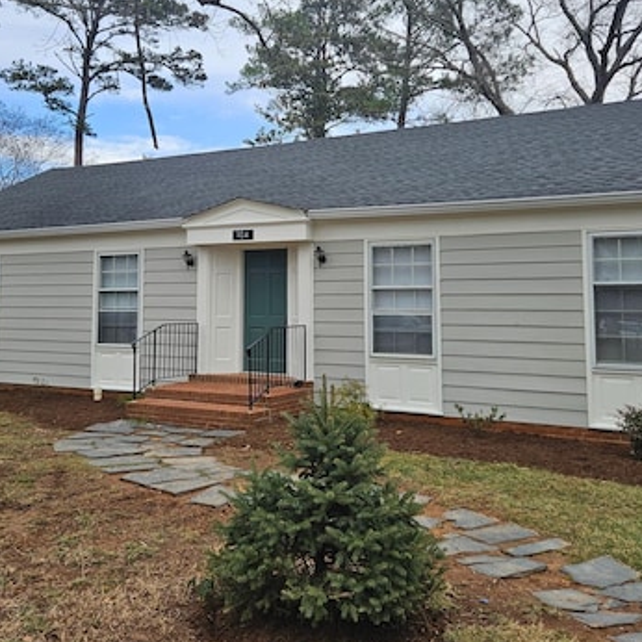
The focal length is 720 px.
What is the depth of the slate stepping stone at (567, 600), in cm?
361.9
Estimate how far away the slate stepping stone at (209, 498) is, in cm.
550.4
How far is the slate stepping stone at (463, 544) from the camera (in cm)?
445.9
